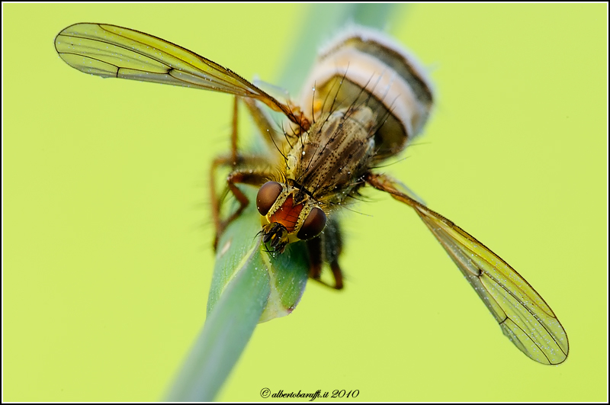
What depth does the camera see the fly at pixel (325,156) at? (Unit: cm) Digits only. 2.6
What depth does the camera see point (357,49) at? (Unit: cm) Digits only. 3.1
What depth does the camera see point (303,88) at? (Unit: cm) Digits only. 3.0
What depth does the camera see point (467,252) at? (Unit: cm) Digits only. 2.5
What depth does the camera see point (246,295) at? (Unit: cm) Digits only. 2.2
